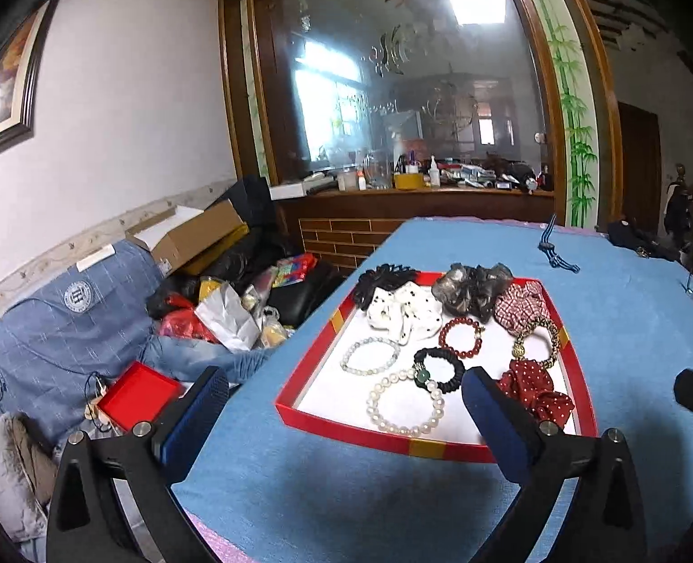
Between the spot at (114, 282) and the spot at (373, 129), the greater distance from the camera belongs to the spot at (373, 129).
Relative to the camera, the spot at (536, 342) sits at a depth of 25.1 centimeters.
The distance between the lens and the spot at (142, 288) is 89.2 centimeters.
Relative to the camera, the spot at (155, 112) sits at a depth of 99.9 centimeters.
